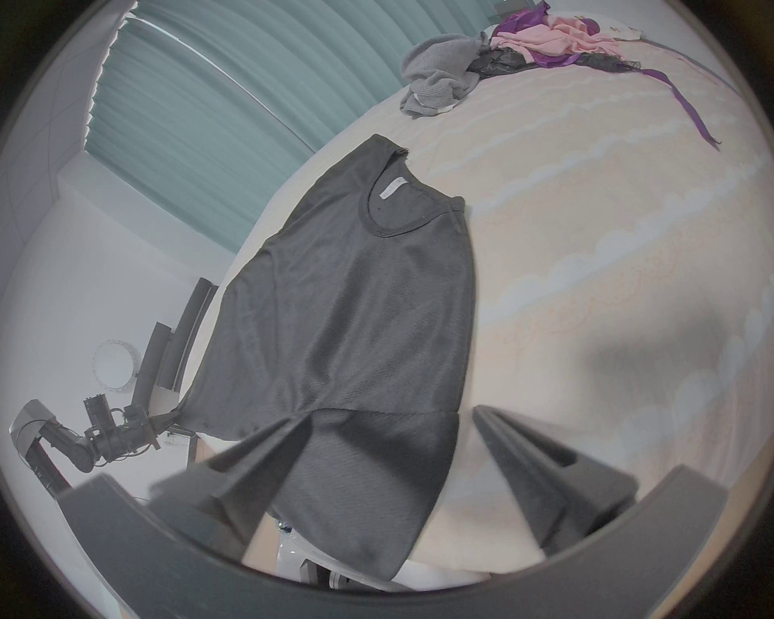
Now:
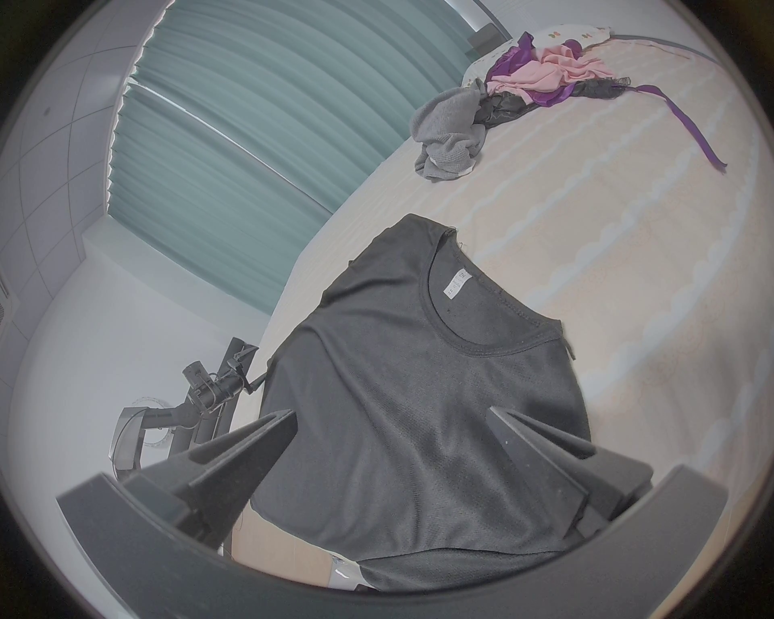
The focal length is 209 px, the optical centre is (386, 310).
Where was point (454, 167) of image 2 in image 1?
[433, 102]
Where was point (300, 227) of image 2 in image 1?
[280, 164]
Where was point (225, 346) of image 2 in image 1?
[192, 287]
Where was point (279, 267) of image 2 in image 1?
[253, 205]
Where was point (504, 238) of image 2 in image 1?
[460, 158]
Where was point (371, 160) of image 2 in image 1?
[365, 103]
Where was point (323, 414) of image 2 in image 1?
[259, 327]
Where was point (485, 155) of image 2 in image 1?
[470, 97]
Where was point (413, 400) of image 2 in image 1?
[336, 300]
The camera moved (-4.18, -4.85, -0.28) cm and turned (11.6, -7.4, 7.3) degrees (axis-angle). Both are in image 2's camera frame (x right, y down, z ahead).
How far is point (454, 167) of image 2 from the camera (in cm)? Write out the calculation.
Same point in image 1: (433, 102)
Lens distortion: too large to triangulate
Depth by eye ≈ 29.7 cm
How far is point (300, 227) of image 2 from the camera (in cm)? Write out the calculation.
Same point in image 1: (280, 164)
Lens distortion: too large to triangulate
Depth by eye ≈ 167.6 cm
